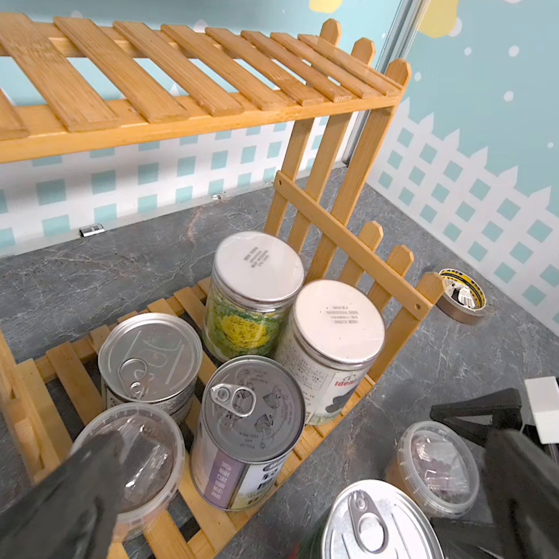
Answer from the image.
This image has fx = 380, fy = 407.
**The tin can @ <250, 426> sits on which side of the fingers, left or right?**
Pretty sure it's left.

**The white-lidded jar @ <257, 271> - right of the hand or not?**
nope

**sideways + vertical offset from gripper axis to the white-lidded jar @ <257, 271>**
It's 1.5 inches to the left and 3.4 inches down in the gripper's frame.

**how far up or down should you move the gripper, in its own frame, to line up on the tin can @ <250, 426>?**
The up/down offset of the tin can @ <250, 426> from the tool axis, in the gripper frame, is 5.2 inches down.

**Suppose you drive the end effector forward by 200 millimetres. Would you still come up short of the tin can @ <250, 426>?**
nope

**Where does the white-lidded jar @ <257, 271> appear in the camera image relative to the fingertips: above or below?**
In the camera image, the white-lidded jar @ <257, 271> is above the fingertips.

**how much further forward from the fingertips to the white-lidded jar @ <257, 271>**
Roughly 9.1 inches.

